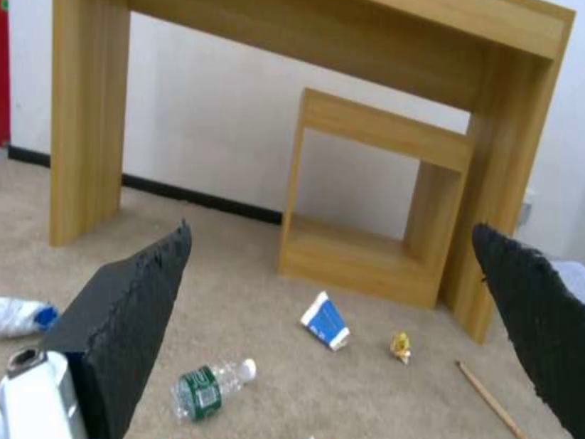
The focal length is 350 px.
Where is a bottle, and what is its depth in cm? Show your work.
Pixel: (209, 390)
Edge pixels: (173, 404), (257, 370)
Span in pixels = √((257 - 173)² + (404 - 370)²) = 91 px
Physical span ≈ 16.7 cm
Distance = focal length × physical span / span in pixels = 350 × 16.7 / 91 = 64.2 cm
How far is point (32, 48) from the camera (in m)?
1.470
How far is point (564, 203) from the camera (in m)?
1.725
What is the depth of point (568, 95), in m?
1.612
